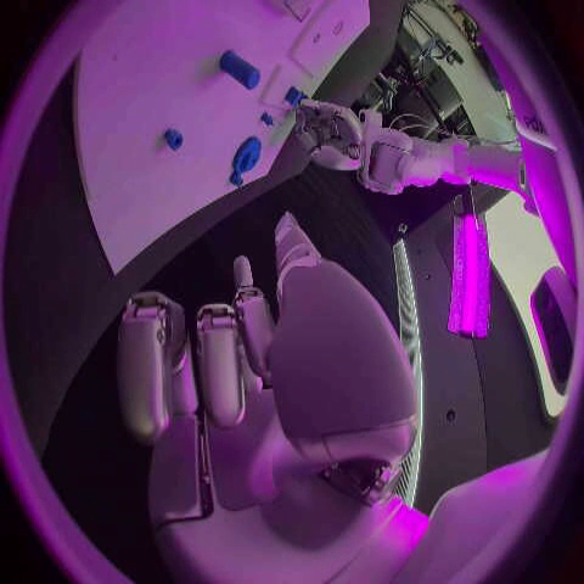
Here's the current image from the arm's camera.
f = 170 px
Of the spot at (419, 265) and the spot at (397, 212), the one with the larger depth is the spot at (397, 212).
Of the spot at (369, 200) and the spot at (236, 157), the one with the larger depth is the spot at (369, 200).
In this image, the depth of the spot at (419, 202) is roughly 1.9 meters.
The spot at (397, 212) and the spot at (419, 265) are 0.8 meters apart.
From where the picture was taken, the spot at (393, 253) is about 2.3 meters away.
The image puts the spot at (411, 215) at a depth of 2.0 meters.
